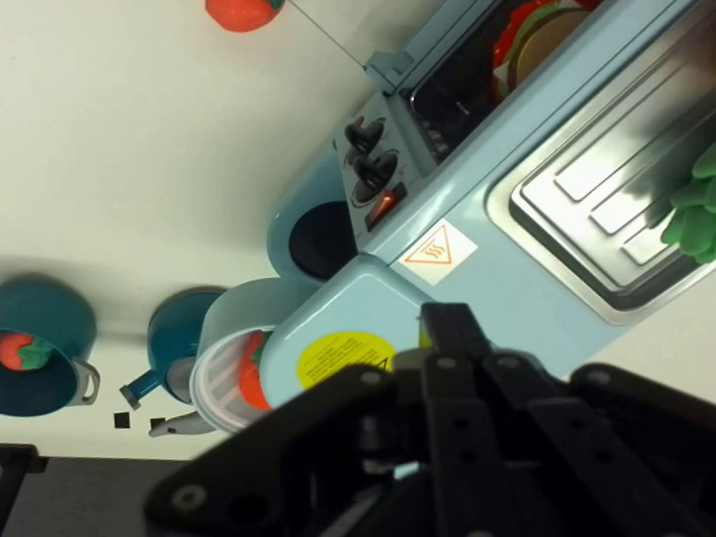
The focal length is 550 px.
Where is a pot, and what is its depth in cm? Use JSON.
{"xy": [41, 308], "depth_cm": 51.1}
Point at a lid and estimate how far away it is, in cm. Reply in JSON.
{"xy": [376, 297], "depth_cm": 31.1}
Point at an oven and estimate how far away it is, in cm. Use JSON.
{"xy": [519, 306], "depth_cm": 33.3}
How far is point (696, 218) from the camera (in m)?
0.281
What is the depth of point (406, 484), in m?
0.092
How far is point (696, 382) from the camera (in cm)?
72.6
